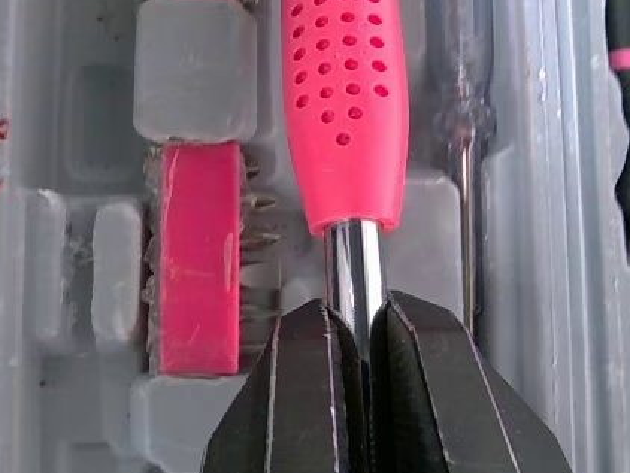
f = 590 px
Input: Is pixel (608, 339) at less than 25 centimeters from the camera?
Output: yes
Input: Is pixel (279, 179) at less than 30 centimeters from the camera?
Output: yes
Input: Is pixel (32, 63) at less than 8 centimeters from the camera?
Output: no
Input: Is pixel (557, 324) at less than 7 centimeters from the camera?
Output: no
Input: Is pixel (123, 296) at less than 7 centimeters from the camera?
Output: no
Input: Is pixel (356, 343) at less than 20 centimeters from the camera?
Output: yes
